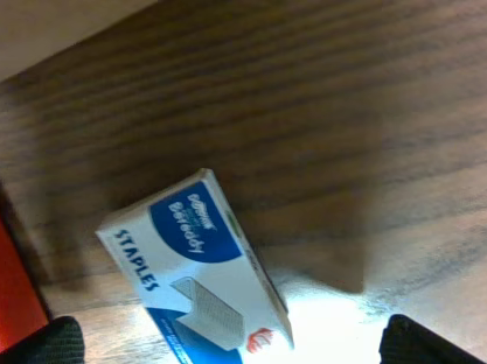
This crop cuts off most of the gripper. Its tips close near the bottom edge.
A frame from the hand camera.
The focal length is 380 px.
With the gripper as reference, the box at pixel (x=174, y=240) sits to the left.
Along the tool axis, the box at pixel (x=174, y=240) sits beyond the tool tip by 6 mm.
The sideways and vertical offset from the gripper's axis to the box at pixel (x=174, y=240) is 13 mm left and 27 mm up.
